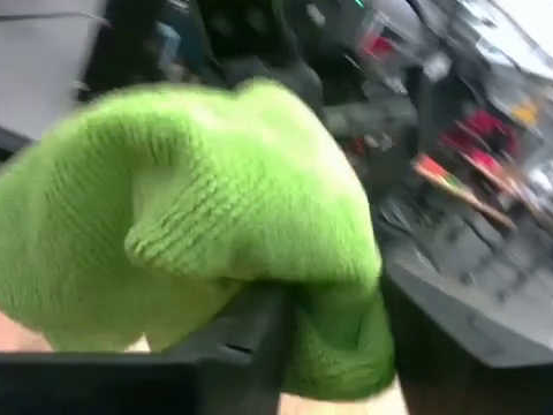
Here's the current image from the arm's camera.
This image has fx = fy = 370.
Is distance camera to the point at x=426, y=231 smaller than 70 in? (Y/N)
N
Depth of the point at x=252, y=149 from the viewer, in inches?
3.5
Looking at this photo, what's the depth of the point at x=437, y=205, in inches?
137.1
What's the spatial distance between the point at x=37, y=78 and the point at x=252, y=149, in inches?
112.2
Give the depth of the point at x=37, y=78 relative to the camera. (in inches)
94.6
